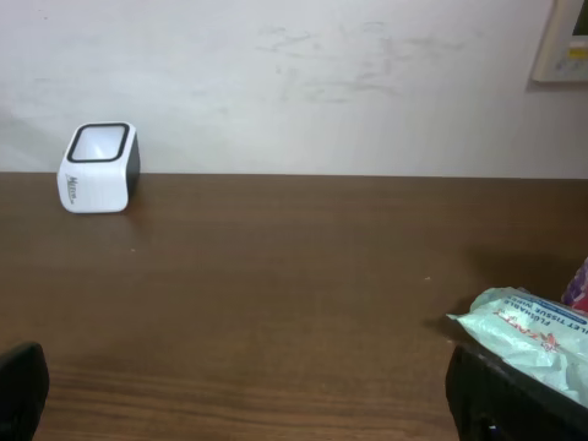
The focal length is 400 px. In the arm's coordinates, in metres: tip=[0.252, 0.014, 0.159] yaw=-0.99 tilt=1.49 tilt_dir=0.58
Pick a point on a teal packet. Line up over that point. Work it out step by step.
Teal packet: pixel (553, 342)
Where the gripper would land: below the image
Error right in the image ≈ 0.217 m
Error up in the image ≈ 0.140 m
Image right, in the arm's axes = (cos(yaw), sin(yaw)) = (cos(-0.99), sin(-0.99)) = (0.549, -0.836)
Image up, in the arm's axes = (-sin(yaw), cos(yaw)) = (0.836, 0.549)
Move = error right · image right + error up · image up = 0.217 · (0.549, -0.836) + 0.140 · (0.836, 0.549) = (0.236, -0.105) m
Target = tip + move = (0.252, 0.014) + (0.236, -0.105) = (0.488, -0.091) m
Length of the move = √(0.236² + (-0.105)²) = 0.258 m
Already lined up (within 0.02 m)? 0.258 ≥ 0.02, so no
